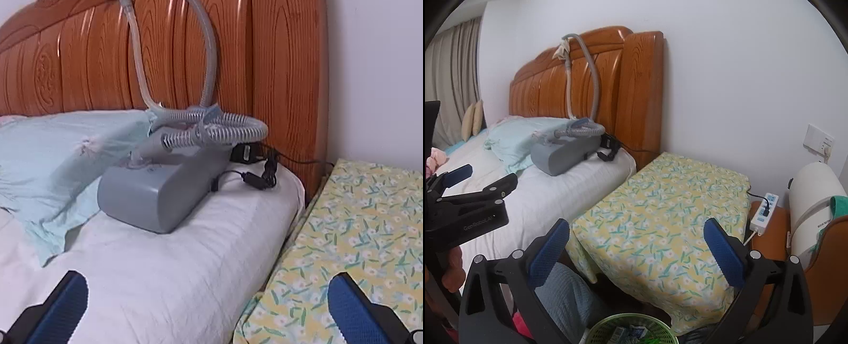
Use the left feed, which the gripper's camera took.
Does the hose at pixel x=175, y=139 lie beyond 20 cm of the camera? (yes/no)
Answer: Yes
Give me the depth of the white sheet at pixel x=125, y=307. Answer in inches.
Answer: I'd say 12.2 in.
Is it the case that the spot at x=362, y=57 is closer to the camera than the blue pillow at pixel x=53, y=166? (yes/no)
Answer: No
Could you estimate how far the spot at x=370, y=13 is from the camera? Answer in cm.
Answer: Looks like 52.3 cm.
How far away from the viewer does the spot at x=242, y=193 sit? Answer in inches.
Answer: Estimated at 19.7 in.
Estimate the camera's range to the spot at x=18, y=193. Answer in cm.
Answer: That's 48.9 cm.
